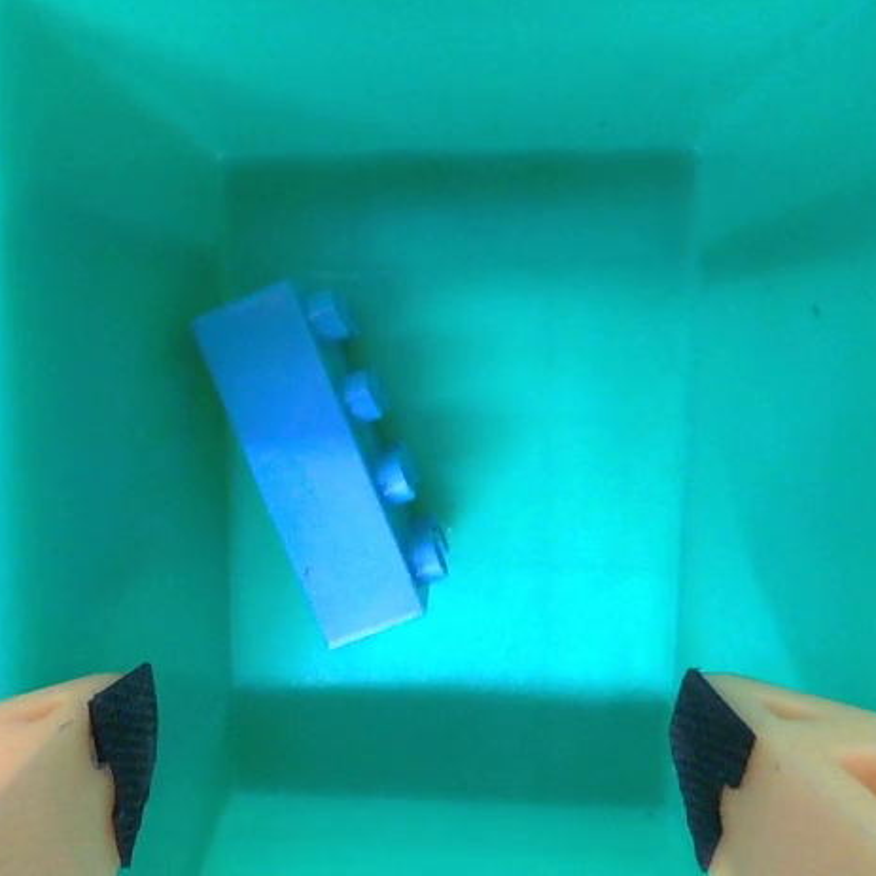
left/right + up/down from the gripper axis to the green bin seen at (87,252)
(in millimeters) You'd move 45 millimeters left and 50 millimeters up.
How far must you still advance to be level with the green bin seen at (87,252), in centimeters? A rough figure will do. Roughly 4 centimeters.
